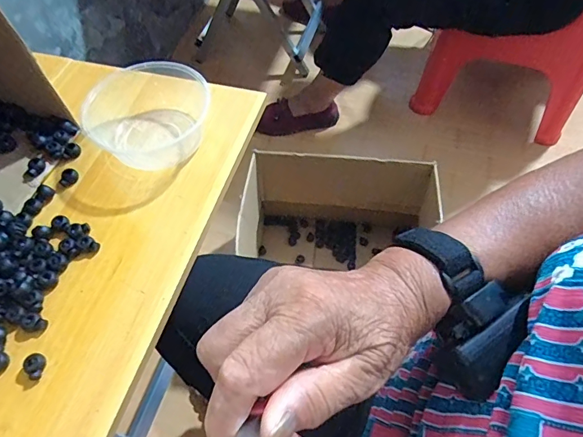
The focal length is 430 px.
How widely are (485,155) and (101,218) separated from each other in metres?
0.98

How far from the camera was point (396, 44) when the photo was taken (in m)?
1.40

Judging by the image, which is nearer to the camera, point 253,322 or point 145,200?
point 253,322

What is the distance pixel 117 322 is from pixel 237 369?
0.27 meters

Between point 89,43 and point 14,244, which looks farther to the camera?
point 89,43

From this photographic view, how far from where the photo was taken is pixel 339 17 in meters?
1.27

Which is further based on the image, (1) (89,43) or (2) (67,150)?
(1) (89,43)

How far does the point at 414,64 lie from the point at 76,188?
3.839 ft

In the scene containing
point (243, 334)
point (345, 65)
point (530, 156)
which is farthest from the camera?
point (345, 65)

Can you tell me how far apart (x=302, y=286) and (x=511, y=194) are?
0.17 m

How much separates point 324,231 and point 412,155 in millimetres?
357

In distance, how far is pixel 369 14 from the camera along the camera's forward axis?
114.7cm

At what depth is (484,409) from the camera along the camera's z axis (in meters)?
0.23

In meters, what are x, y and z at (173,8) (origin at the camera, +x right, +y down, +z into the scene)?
(-0.368, -0.652, 1.338)

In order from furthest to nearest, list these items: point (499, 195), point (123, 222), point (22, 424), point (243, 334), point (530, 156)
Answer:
point (530, 156) > point (123, 222) > point (22, 424) > point (499, 195) > point (243, 334)

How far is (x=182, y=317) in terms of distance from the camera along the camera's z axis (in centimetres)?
42.9

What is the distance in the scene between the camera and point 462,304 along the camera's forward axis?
23.9 centimetres

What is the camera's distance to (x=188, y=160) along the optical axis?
50.6 cm

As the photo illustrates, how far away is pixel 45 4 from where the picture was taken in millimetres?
892

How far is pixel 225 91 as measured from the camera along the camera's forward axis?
0.56 m

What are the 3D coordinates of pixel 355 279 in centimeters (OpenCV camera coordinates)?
(3.5, 3.3, 23.5)

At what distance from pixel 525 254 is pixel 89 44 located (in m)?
1.09

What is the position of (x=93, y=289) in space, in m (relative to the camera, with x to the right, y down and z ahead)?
(-0.196, 0.070, 0.428)
